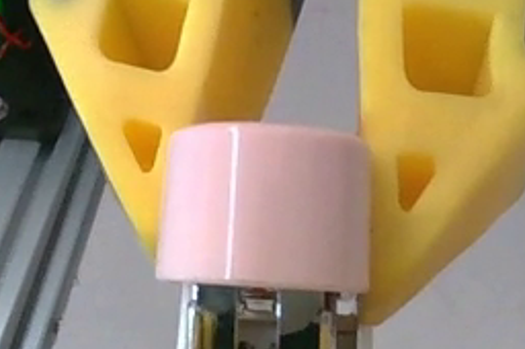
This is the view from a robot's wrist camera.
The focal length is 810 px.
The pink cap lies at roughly 7.7 centimeters from the camera.
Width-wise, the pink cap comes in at 2.1 centimeters.
